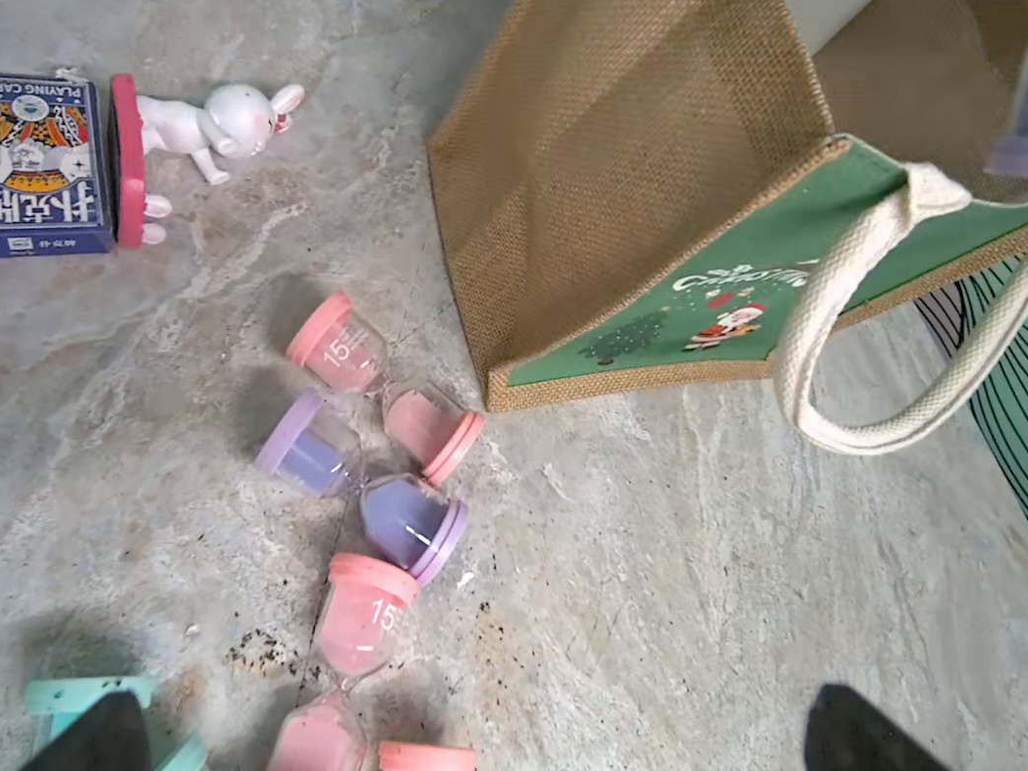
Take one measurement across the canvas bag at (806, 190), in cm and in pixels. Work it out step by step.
Actual size: about 28.3 cm
Edge pixels: (504, 23), (1026, 313)
Apparent size = sqrt((1026 - 504)^2 + (313 - 23)^2) = 597 px
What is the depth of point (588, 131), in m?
0.303
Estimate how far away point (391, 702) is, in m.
0.312
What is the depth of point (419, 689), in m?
0.320
